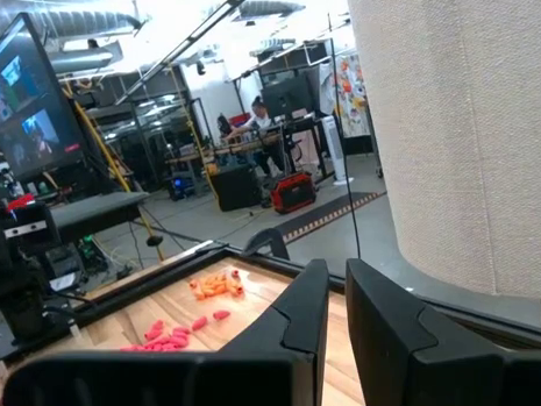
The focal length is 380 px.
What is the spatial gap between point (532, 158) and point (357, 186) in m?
4.409

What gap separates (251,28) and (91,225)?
14.536 ft

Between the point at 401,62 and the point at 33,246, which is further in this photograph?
the point at 33,246

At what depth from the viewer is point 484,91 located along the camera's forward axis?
124 mm

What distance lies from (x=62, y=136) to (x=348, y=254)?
213.5 cm

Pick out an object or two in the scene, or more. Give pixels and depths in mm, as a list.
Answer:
- screen (26, 107): 1152 mm

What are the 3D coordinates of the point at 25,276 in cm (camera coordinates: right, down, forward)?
(-38.3, 11.5, 62.4)

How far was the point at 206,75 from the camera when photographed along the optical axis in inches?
197.49

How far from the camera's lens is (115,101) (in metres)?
5.054

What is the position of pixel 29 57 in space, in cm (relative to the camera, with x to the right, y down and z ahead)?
(-62.6, -38.1, 104.2)

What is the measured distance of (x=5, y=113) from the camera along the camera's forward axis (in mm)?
1253

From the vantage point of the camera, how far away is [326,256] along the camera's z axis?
285.5 cm

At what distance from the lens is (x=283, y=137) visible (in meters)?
4.735

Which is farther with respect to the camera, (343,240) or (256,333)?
(343,240)

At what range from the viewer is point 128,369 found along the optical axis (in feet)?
0.117

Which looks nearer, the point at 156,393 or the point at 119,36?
the point at 156,393

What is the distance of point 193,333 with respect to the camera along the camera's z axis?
0.545 m

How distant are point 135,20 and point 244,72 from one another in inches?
53.89
